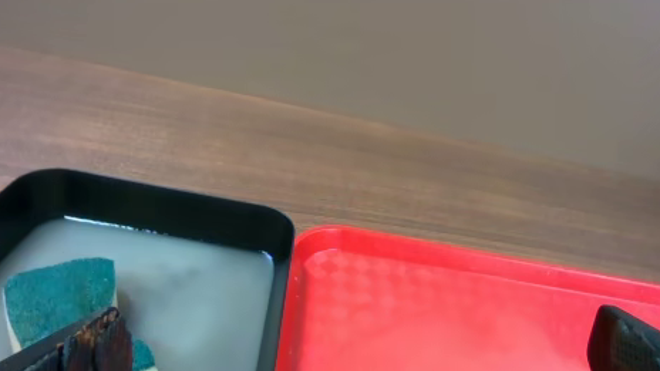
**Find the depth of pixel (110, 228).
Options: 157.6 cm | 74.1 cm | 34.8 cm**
34.8 cm

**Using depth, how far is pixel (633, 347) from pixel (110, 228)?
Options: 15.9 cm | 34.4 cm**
34.4 cm

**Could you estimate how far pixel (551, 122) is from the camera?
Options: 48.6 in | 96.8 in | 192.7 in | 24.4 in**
24.4 in

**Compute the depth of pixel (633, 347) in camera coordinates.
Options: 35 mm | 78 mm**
78 mm

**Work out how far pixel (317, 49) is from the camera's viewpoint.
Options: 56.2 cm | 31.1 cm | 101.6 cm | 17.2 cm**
56.2 cm

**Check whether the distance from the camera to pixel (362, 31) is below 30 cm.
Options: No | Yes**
No

